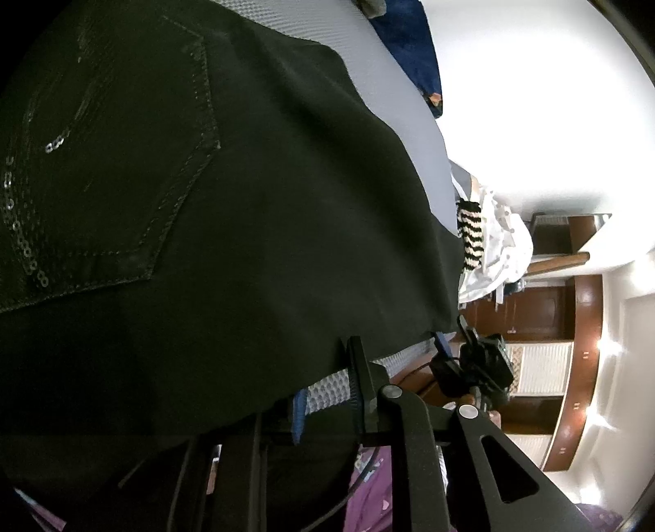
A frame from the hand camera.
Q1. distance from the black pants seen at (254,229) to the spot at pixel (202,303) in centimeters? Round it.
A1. 4

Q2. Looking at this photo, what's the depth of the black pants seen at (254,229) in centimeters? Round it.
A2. 11

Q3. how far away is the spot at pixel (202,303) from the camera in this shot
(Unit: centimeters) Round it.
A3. 9

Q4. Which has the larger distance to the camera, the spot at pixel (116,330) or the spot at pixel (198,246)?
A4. spot at pixel (198,246)

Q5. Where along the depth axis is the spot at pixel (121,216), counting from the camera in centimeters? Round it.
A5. 7

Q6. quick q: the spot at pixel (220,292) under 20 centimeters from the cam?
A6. yes

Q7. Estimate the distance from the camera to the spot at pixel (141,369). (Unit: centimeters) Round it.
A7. 7

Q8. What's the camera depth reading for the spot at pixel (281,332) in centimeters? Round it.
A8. 11

